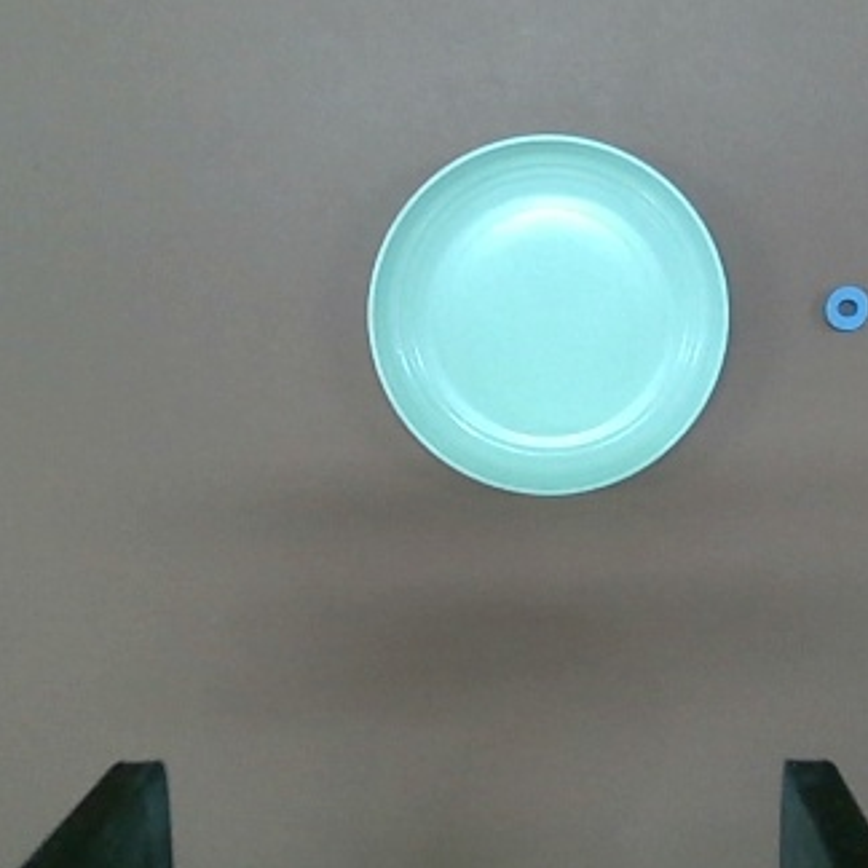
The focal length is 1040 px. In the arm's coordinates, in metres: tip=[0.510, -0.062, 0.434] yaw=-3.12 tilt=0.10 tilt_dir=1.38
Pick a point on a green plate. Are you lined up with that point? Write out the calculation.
Green plate: pixel (550, 285)
Where the gripper would land: (541, 361)
Offset right in the image ≈ 0.006 m
Offset up in the image ≈ 0.043 m
Image right, in the arm's axes = (cos(yaw), sin(yaw)) = (cos(-3.12), sin(-3.12)) = (-1.000, -0.022)
Image up, in the arm's axes = (-sin(yaw), cos(yaw)) = (0.022, -1.000)
Move = offset right × image right + offset up × image up = 0.006 × (-1.000, -0.022) + 0.043 × (0.022, -1.000) = (-0.005, -0.043) m
Goal = tip + move = (0.510, -0.062) + (-0.005, -0.043) = (0.505, -0.105) m
Distance to move = √((-0.005)² + (-0.043)²) = 0.043 m
Lined up (within 0.02 m)? 0.043 ≥ 0.02, so no
